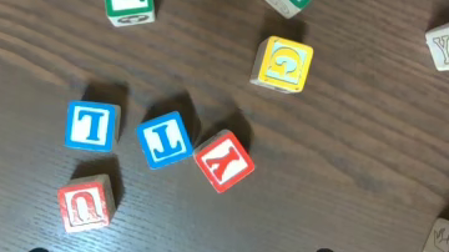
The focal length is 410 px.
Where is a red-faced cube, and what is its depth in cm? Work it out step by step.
Location: (226, 165)
Endpoints: (209, 140), (238, 181)
Span in the image = sqrt((238 - 209)^2 + (181 - 140)^2) = 50 px
True span ≈ 3.3 cm
Depth = focal length * true span / span in the image = 410 * 3.3 / 50 = 27.1 cm
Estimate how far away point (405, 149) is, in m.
0.295
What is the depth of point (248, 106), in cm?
29.2
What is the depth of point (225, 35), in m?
0.289
